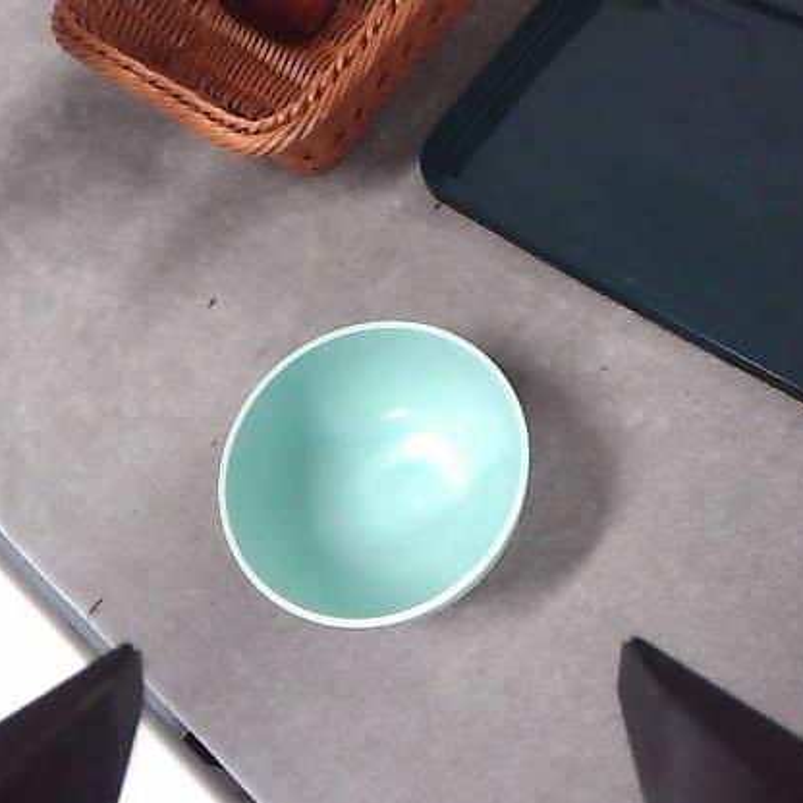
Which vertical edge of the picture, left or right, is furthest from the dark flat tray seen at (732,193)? Left.
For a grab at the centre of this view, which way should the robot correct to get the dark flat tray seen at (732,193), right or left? Right.
